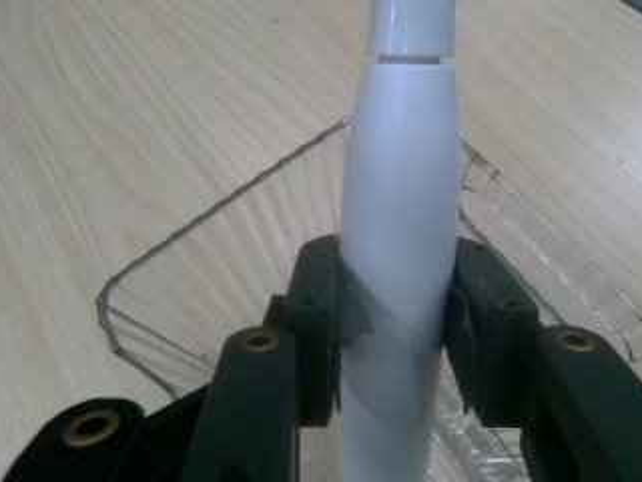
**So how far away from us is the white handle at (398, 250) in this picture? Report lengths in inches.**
3.3in from the camera.

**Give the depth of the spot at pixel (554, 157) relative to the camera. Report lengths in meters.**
Looks like 0.232m.

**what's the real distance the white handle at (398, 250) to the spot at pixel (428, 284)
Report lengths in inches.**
0.4in or so.

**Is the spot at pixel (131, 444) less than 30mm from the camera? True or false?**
false

